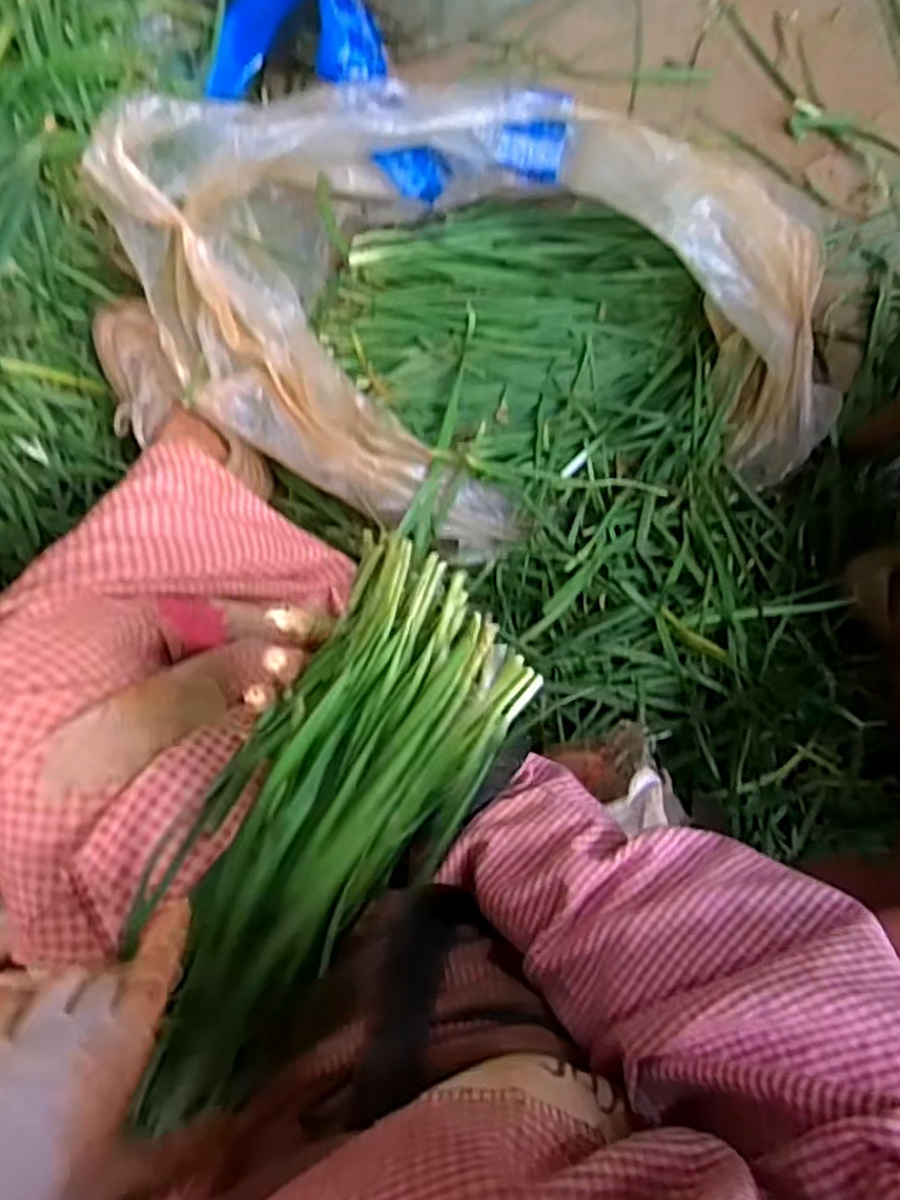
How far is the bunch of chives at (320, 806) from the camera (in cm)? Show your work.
Endpoints: (483, 613), (131, 1123)
Actual size: about 32.8 cm
Size in pixels = sqrt((483 - 131)^2 + (1123 - 613)^2) = 620 px
Focal length: about 760 px
Depth = focal length * actual size / size in pixels = 760 * 32.8 / 620 = 40.2 cm
